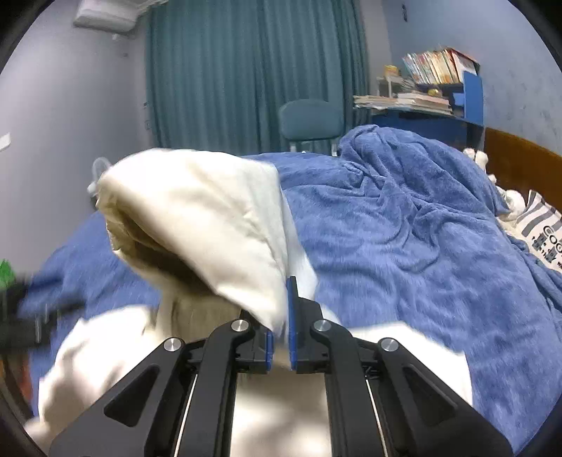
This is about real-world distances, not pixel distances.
The spot at pixel (236, 128) from the spot at pixel (202, 124), distance?
Answer:
0.357 meters
The spot at pixel (463, 241) from the spot at pixel (363, 204), distance?
Answer:
0.269 meters
The spot at pixel (365, 169) from the spot at pixel (123, 132), distance?
Answer:
2.274 meters
